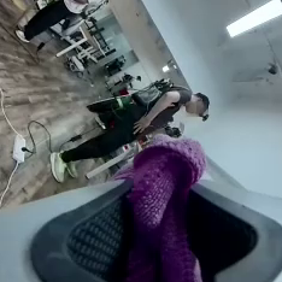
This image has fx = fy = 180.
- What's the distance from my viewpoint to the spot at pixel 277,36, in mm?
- Approximately 1935mm
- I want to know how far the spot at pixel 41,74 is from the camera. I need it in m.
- Approximately 2.228m
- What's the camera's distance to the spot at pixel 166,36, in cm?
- Approximately 331.9cm
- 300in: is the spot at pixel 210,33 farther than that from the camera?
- No
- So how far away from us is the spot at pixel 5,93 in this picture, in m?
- Approximately 1.374m
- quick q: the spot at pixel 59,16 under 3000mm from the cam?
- Yes
